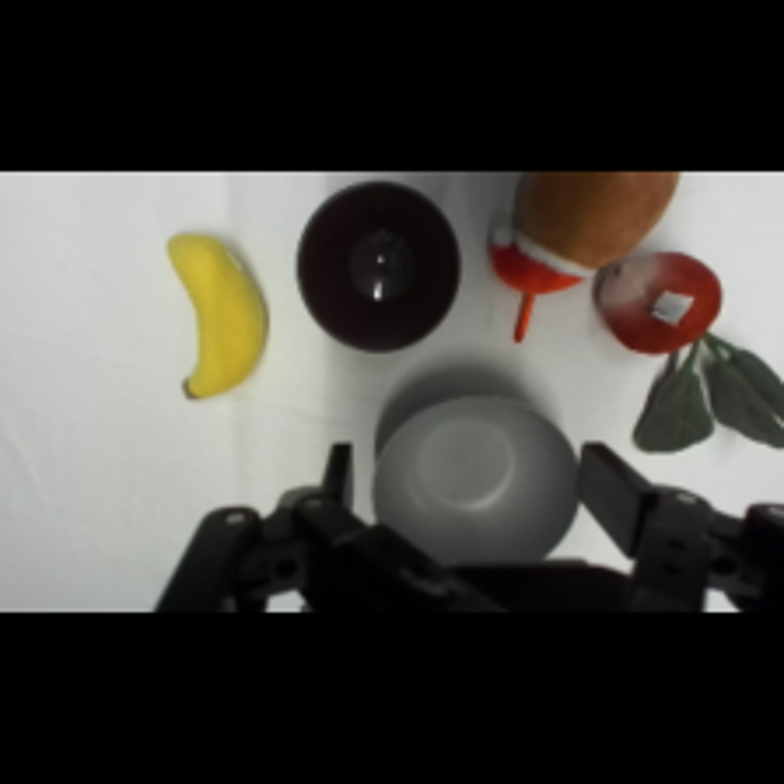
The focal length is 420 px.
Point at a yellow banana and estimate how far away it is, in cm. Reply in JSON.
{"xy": [222, 316], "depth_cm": 33.7}
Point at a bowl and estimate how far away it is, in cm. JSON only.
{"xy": [474, 477], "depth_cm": 42.0}
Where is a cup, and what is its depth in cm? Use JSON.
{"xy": [379, 267], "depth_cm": 32.0}
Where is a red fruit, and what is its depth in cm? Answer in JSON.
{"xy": [656, 299], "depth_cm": 30.4}
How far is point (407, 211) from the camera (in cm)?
26.1
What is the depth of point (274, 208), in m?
0.354
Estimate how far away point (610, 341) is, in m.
0.384
